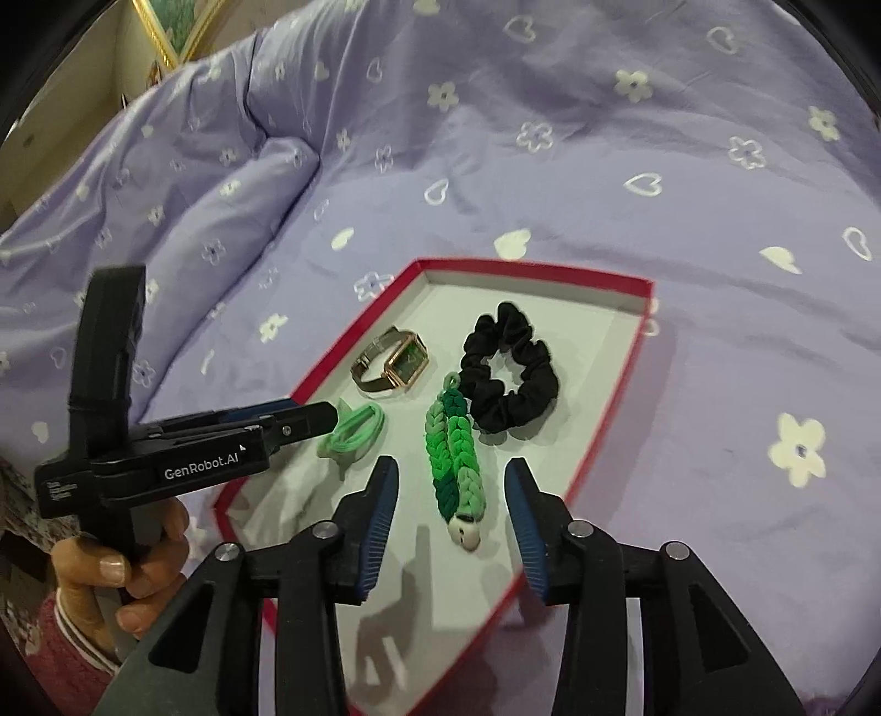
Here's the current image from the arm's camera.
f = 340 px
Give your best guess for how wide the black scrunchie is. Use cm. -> 5.6
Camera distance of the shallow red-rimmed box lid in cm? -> 14.2
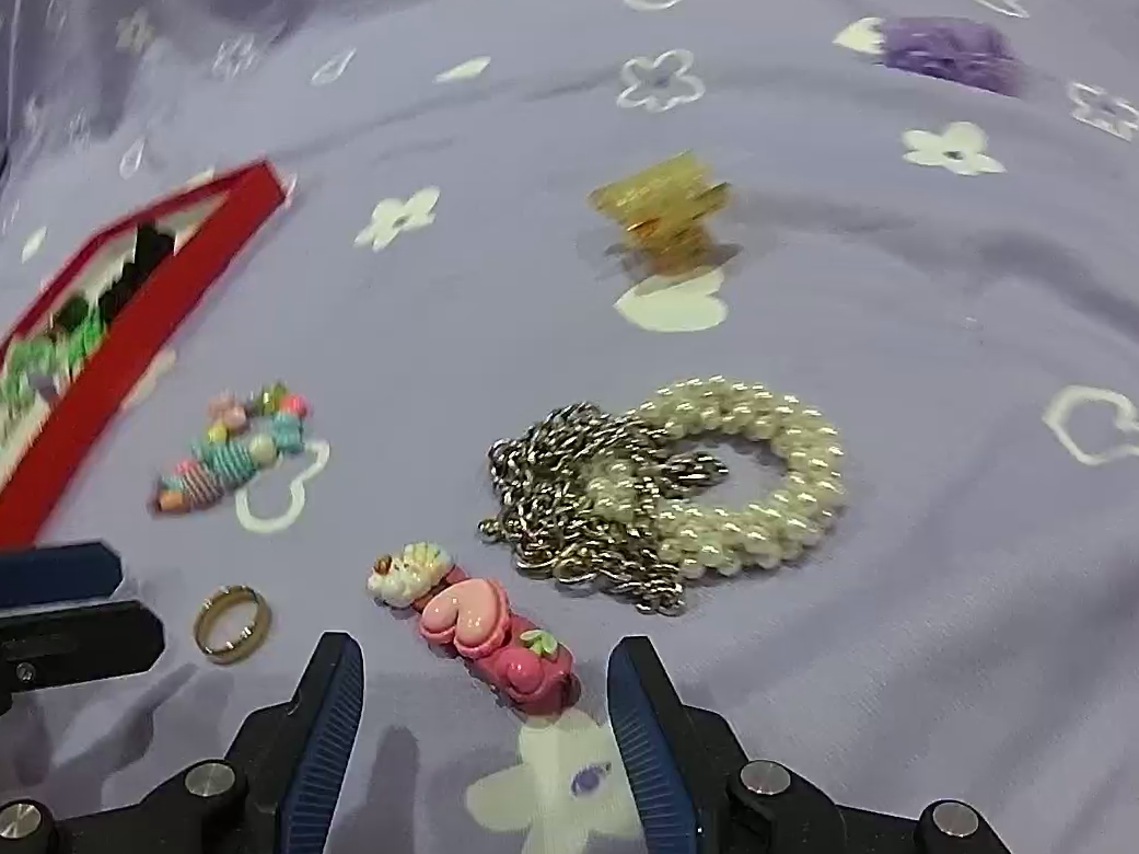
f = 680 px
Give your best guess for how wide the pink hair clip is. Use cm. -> 1.7
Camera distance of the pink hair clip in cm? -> 13.4
